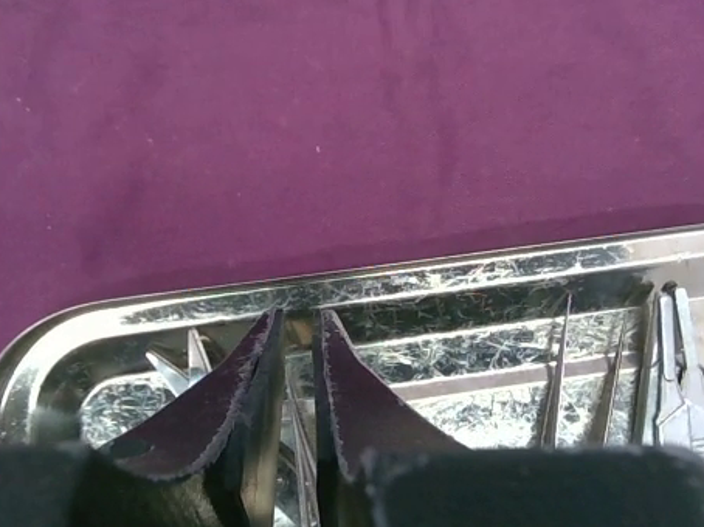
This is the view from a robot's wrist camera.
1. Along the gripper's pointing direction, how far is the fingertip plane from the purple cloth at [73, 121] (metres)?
0.053 m
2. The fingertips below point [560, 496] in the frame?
No
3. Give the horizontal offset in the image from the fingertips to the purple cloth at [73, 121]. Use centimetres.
Left: 6.5 cm
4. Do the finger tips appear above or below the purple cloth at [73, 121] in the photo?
Below
